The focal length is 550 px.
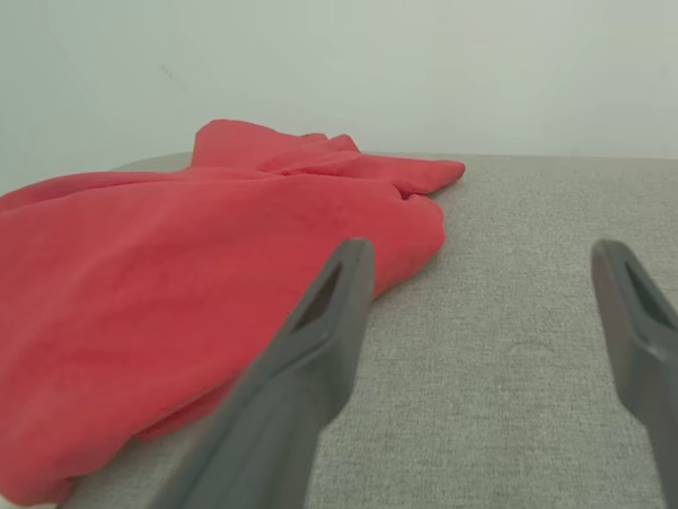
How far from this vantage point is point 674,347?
0.076m

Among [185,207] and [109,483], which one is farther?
[185,207]

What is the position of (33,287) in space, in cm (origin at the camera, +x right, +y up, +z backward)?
(-13.8, -1.5, -28.5)

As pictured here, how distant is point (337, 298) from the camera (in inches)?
3.65

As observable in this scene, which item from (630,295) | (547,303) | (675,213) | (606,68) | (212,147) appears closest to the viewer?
(630,295)

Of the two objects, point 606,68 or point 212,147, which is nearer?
point 212,147

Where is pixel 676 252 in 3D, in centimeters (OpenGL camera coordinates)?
(19.6, 0.1, -29.1)

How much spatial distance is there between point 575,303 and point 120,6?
1.973 feet

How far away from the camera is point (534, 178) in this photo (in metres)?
0.393

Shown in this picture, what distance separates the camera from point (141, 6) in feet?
2.110

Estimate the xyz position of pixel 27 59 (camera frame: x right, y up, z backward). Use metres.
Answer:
(-0.355, 0.227, -0.708)

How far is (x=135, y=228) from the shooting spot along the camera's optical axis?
277 millimetres

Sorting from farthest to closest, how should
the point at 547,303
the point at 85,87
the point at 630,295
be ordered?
the point at 85,87
the point at 547,303
the point at 630,295

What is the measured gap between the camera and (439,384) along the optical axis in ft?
0.793

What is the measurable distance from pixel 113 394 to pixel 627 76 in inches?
22.41

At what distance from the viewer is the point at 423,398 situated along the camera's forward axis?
23.7 centimetres

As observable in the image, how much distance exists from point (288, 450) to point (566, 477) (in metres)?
0.165

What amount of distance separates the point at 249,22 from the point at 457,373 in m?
0.510

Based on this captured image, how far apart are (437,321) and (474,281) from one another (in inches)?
1.47

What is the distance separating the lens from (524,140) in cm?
61.5

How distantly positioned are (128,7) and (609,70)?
53.3 cm

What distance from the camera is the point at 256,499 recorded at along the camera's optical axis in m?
0.067
